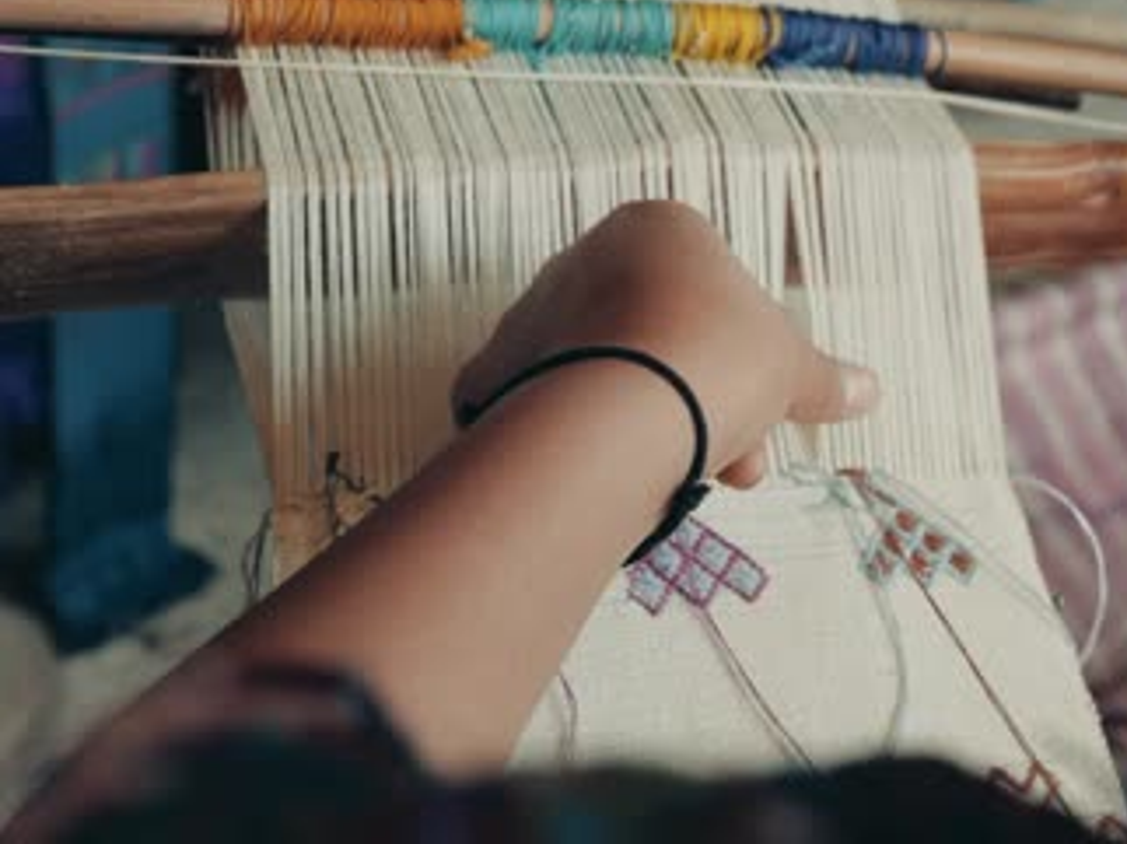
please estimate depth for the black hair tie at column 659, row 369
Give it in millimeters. 768 mm
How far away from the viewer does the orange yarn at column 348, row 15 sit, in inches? 34 in
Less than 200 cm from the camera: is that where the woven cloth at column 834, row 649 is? yes
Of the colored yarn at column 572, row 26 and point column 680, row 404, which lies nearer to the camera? point column 680, row 404
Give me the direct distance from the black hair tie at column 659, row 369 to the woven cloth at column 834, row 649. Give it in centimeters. 12 cm
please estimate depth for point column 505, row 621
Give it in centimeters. 69 cm
